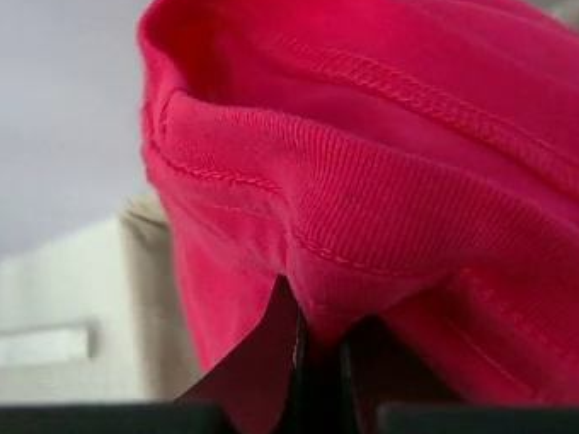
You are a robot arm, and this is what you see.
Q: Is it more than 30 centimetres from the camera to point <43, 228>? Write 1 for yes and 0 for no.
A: 1
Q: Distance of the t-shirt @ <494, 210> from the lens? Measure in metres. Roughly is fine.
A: 0.11
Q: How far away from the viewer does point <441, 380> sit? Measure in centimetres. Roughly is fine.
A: 9
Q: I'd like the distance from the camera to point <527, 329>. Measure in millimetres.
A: 124
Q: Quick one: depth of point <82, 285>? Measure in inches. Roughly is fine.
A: 25
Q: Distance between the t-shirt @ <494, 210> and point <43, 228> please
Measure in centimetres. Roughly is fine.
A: 57
